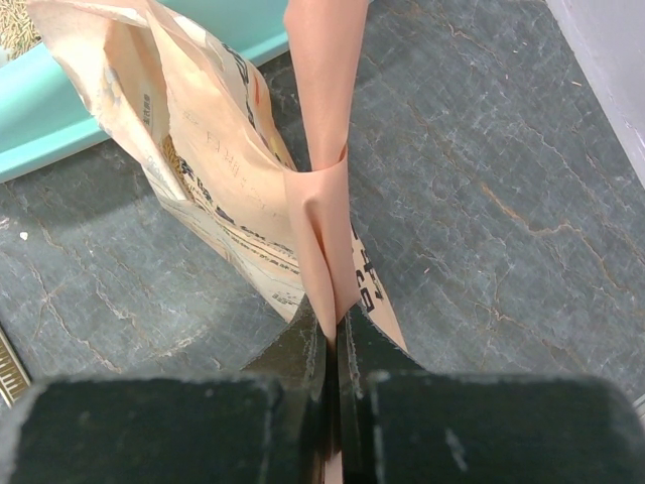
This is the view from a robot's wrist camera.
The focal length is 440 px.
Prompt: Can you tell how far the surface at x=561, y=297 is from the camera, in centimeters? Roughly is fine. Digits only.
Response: 45

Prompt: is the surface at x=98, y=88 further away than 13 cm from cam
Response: Yes.

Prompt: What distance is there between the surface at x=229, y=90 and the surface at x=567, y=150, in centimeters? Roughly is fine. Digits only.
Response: 44

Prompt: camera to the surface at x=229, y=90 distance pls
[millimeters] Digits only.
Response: 125

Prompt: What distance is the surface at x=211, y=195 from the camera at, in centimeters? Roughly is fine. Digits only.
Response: 16

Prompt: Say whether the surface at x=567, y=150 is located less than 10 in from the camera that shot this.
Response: No.

